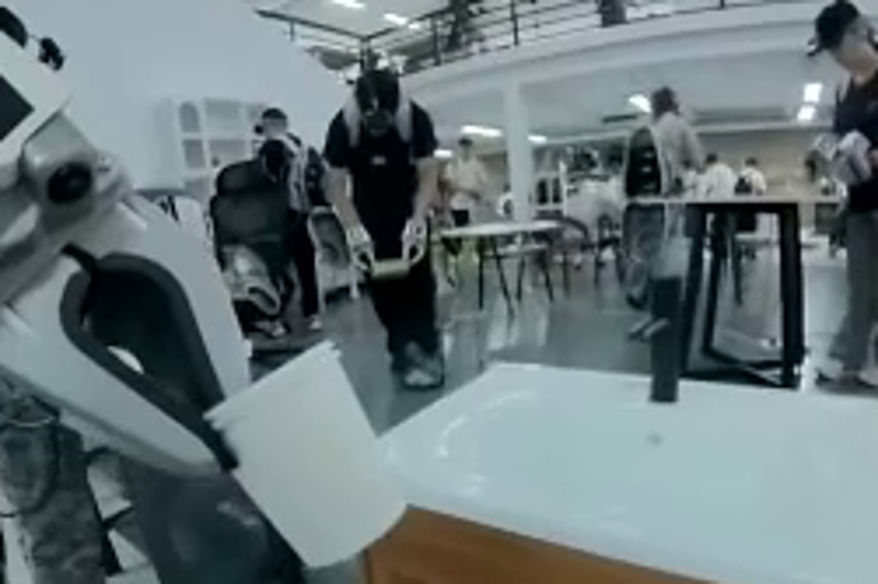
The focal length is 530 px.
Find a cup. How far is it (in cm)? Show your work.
Pixel: (320, 456)
Edge pixels: (266, 371), (358, 555)
Size in pixels = sqrt((358 - 266)**2 + (555 - 371)**2) = 206 px
Real size ~ 8.6 cm
Distance from the camera = focal length * real size / size in pixels = 530 * 8.6 / 206 = 22.1 cm
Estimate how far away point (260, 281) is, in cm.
228.9
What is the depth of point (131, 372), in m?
0.184
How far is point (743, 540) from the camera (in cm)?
40.5
